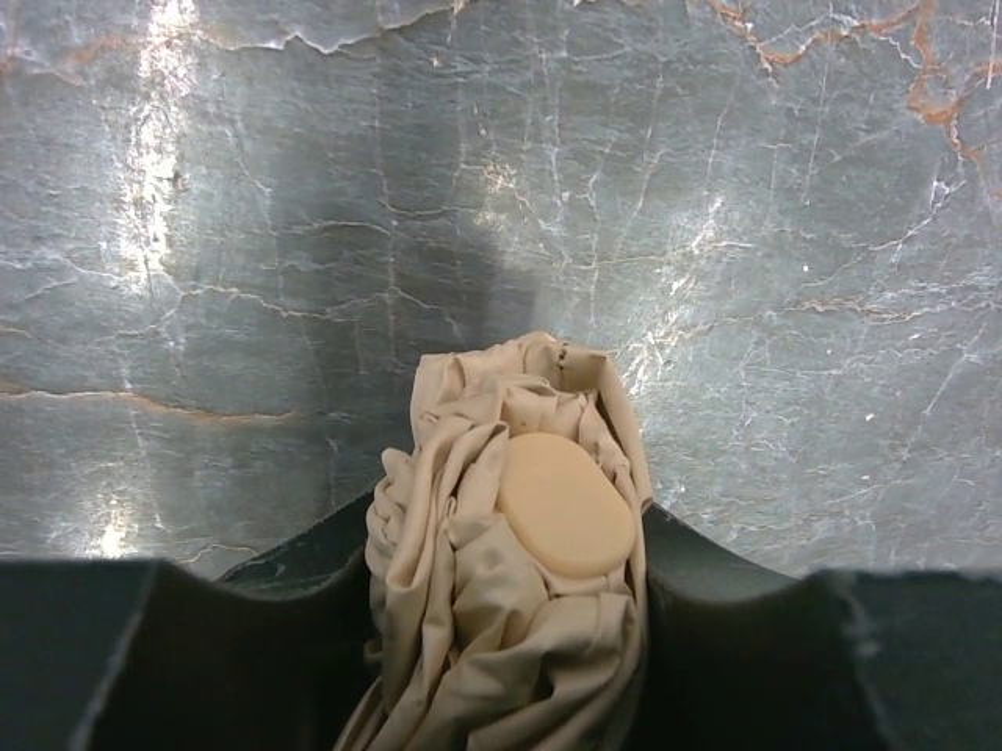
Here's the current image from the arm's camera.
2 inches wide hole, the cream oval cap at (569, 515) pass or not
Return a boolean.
true
